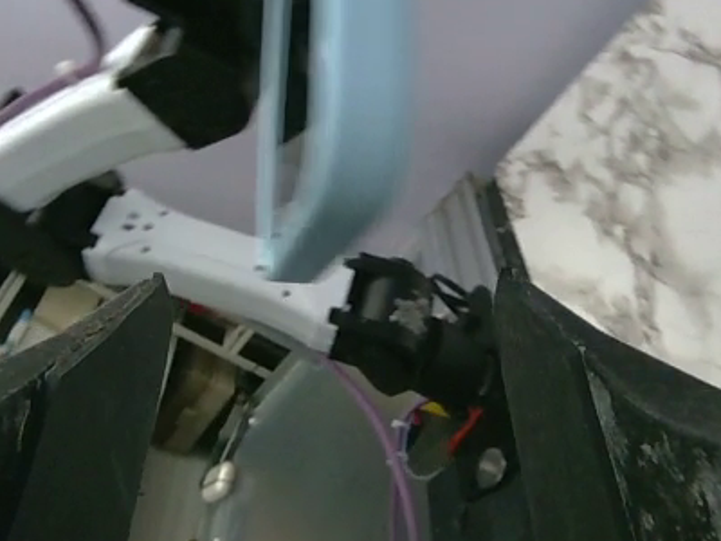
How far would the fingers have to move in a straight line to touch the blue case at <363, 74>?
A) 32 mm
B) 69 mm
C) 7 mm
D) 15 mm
B)
